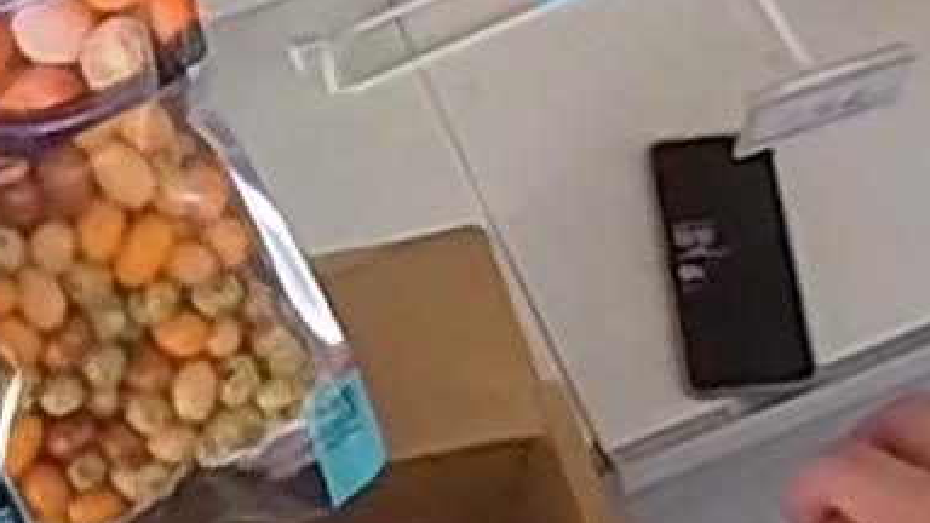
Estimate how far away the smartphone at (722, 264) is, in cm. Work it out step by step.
Edges: (712, 136), (752, 390)
Real size parallel to the image plane ≈ 15.2 cm
Apparent size = sqrt((752 - 712)^2 + (390 - 136)^2) = 257 px
Focal length ≈ 1910 px
Distance from the camera = focal length * real size / apparent size = 1910 * 15.2 / 257 = 113.0 cm
